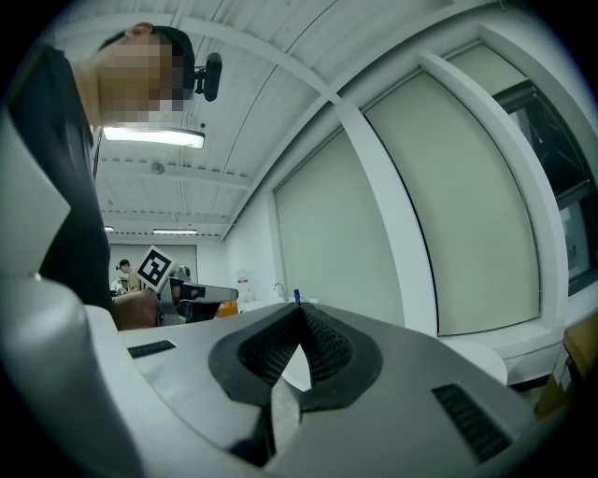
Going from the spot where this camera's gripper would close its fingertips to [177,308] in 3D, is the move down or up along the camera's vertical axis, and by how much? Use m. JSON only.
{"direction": "down", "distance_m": 0.073}

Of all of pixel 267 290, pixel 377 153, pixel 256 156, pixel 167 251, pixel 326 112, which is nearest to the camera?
pixel 377 153

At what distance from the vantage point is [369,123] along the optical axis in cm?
105.5

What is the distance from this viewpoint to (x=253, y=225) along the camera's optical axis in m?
2.647

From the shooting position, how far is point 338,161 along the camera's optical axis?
1.350 m

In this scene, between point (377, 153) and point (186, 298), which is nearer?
point (186, 298)

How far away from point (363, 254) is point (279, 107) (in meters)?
1.768

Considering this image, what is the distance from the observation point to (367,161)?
976mm

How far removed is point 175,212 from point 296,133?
11.217ft

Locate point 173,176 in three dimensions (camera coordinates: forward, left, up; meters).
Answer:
(1.606, 1.874, 0.872)

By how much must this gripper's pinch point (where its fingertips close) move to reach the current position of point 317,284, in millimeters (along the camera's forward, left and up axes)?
(1446, -211, -504)

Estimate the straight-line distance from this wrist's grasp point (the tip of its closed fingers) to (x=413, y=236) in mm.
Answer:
960

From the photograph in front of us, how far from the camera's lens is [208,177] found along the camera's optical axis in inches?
76.03

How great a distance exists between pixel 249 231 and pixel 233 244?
1.495 m

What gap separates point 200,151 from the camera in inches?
61.48

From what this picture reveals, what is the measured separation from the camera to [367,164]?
97.8cm

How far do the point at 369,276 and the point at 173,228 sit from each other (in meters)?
4.720

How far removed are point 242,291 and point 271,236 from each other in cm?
133.1

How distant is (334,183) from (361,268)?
2.865 feet

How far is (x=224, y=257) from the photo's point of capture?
5115mm

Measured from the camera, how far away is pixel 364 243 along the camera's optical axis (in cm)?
113.6

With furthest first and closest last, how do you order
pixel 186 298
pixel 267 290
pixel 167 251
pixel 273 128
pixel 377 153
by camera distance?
pixel 167 251 → pixel 267 290 → pixel 273 128 → pixel 377 153 → pixel 186 298

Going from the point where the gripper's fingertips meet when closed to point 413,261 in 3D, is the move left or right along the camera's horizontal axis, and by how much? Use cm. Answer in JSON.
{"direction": "right", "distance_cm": 71.7}

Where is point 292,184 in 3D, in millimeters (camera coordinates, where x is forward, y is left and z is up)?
(1956, 90, 730)

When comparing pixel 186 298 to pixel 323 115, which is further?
pixel 323 115

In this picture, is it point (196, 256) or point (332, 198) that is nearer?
point (332, 198)

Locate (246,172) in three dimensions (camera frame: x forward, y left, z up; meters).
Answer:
(2.221, 0.905, 1.080)
